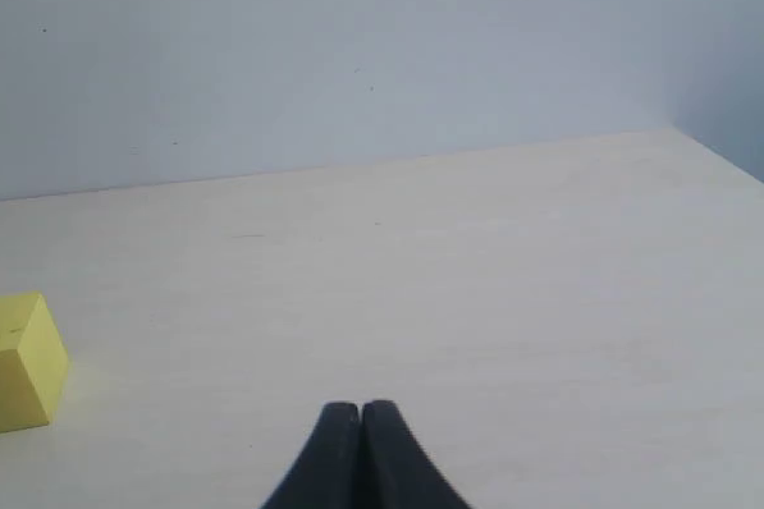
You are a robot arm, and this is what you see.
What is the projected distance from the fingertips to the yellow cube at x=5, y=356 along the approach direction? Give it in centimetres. 22.0
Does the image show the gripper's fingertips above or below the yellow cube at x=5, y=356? below
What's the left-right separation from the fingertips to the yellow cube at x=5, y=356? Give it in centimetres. 19.4 to the left
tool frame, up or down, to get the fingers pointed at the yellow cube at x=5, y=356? down
